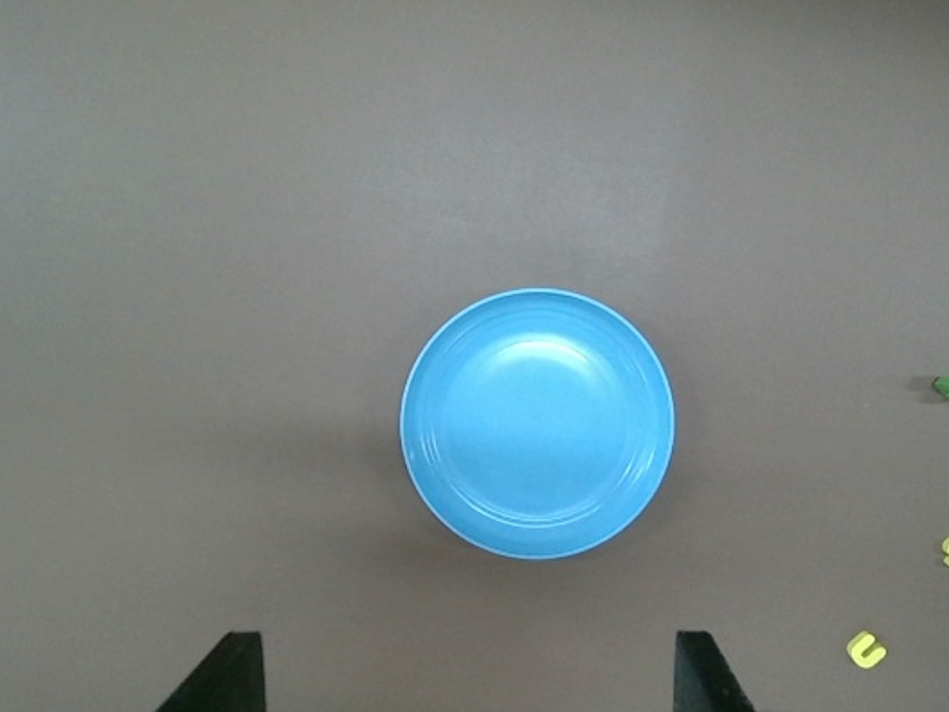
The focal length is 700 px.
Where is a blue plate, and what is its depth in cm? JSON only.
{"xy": [537, 426], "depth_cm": 52.0}
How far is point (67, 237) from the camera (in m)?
0.507
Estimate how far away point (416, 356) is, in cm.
52.0
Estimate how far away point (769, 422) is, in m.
0.528
